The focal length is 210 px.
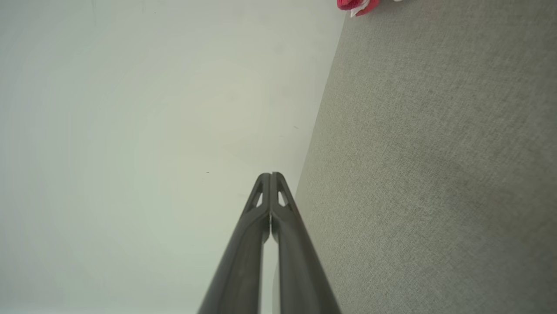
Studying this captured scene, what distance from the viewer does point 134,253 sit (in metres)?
0.705

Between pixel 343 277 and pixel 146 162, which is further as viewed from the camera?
pixel 146 162

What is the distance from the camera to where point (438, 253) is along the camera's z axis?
0.479 feet

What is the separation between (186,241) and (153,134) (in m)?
0.359

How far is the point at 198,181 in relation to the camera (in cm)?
66.6

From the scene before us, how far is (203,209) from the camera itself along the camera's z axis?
693 millimetres

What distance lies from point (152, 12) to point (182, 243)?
0.643m

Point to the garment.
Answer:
(356, 5)

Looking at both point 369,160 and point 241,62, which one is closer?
point 369,160

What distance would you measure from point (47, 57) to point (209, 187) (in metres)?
0.481

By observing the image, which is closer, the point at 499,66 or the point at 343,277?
the point at 499,66

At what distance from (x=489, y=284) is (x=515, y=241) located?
1.16 inches

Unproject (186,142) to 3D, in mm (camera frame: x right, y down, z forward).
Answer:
(-262, -89, 606)

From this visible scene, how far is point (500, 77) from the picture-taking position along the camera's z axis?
0.119 metres

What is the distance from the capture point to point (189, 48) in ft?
1.631

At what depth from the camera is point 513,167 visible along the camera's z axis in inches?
4.35

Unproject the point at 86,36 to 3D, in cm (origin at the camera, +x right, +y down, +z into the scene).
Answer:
(-41.1, -29.2, 43.4)

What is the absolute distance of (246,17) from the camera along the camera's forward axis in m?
0.476
